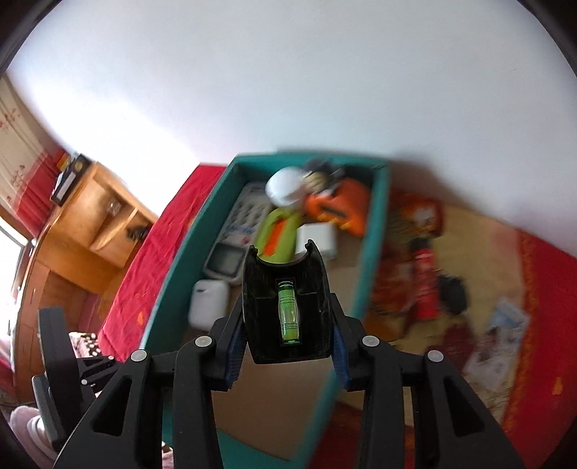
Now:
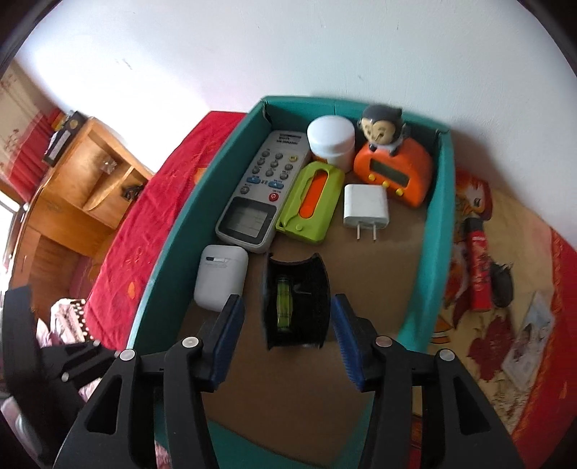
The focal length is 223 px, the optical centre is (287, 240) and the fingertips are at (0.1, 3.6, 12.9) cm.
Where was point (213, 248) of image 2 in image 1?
[202, 282]
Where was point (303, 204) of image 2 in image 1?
[267, 244]
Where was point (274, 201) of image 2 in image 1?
[247, 243]
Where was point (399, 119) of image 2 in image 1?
[328, 169]
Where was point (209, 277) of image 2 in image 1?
[200, 305]
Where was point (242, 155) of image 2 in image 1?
[222, 207]
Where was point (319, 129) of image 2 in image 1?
[277, 182]
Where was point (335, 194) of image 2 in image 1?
[293, 234]
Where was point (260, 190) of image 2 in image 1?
[236, 235]
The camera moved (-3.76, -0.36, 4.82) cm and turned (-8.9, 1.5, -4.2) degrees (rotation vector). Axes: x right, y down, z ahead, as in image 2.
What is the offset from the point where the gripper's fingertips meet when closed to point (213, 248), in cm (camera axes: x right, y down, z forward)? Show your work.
Same point in image 1: (202, 282)
Lens distortion: too large to triangulate
Depth by eye ~ 17.4 cm
Right of the camera ~ -6.0 cm
Down from the camera ~ 0.6 cm
From the fingertips = (right, down, depth) - fingertips = (-6.0, 0.6, 17.4) - (0.1, 3.6, 12.9) = (-6.1, -3.0, 4.5) cm
Would the fingertips close on that exact spot? no
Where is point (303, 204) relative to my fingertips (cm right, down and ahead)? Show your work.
Same point in image 1: (267, 244)
Lens distortion: small
With the camera's turn undone = (267, 244) rotated by (8.9, -1.5, 4.2) degrees = (262, 207)
Parallax in x = 262 - 303 = -41 px
Pixels from centre = 262 - 287 = -25 px
Depth = (focal length * move right - pixels from centre * move ahead) / parallax = (223 * (-3.76) - (-25) * 4.82) / (-41) = (-838.48 - (-120.5)) / (-41) = -717.98 / (-41) = 17.5 cm
Right of the camera = (x - centre x) * depth / focal length = (303 - 287) * 17.5 / 223 = 1.3 cm
Down from the camera = (y - centre y) * depth / focal length = (204 - 240) * 17.5 / 223 = -2.8 cm
From the fingertips = (right, down, depth) - fingertips = (1.3, -2.8, 17.5) - (0.1, 3.6, 12.9) = (1.2, -6.4, 4.6) cm
Would the fingertips close on that exact spot? no
